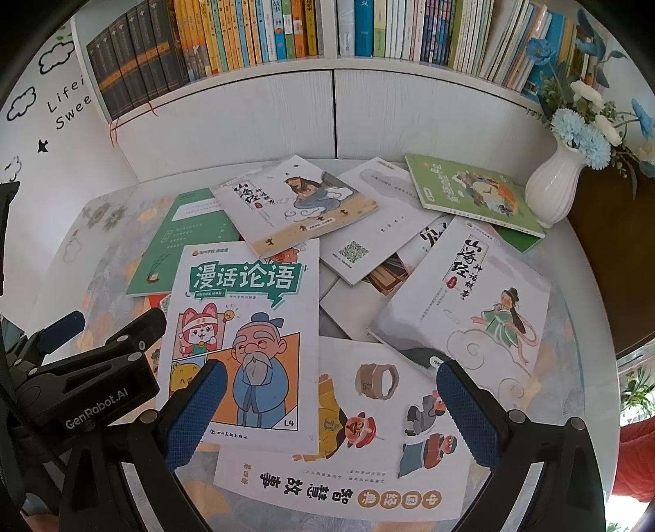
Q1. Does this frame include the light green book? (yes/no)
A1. Yes.

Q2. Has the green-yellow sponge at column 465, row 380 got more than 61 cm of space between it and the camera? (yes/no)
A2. Green-yellow sponge not visible.

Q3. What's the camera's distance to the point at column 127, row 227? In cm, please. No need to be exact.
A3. 36

